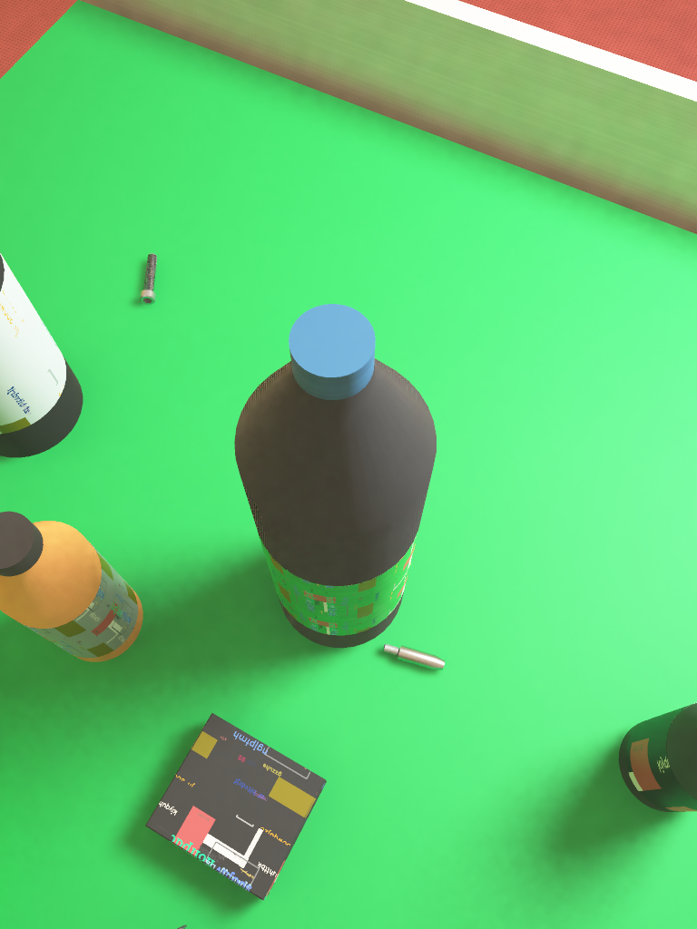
Prompt: Depth check: which is nearer the camera, the plug near (416, 657) or the bolt near (149, 281)?
Response: plug

Prompt: Quick check: how far is the bottle near (65, 589) from the plug near (416, 657) (inches)? Digits only.
Response: 9

Prompt: In this picture, how far from the camera is the bottle near (65, 589) (inches)? Digits only.
Response: 17

Prompt: Is the box near (237, 806) out past 40 inches from the camera?
Response: No

